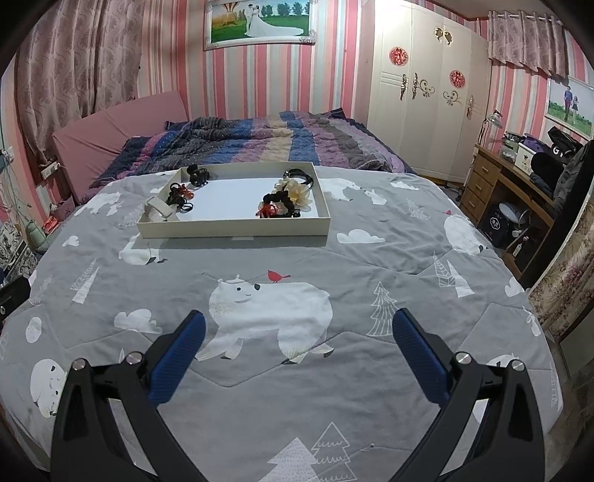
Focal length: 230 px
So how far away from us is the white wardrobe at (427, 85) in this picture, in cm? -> 170.4cm
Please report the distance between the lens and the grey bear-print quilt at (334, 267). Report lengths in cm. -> 31.5cm
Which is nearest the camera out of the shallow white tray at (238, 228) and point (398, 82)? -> The shallow white tray at (238, 228)
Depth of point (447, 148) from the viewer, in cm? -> 214.6cm
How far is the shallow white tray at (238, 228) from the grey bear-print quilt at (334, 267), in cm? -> 15.7cm
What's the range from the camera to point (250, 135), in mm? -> 1544mm
